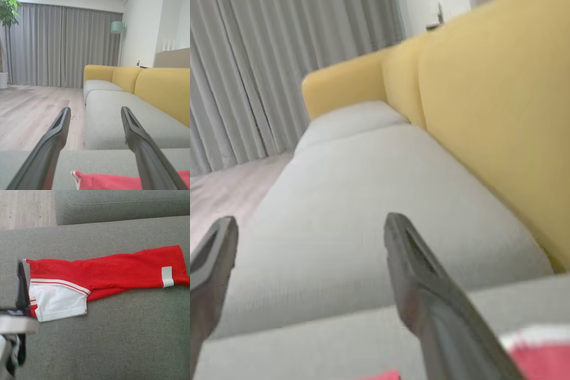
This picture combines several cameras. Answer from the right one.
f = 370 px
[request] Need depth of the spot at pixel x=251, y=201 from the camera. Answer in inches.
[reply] 86.9 in.
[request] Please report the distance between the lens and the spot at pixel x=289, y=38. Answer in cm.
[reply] 331.5 cm.
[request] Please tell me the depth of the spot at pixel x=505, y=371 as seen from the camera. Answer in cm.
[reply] 6.8 cm.
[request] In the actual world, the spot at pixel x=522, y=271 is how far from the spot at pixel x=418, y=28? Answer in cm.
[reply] 255.2 cm.
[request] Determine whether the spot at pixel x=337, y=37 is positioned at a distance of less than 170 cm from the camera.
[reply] Nope.
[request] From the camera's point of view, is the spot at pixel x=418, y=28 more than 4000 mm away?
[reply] Nope.
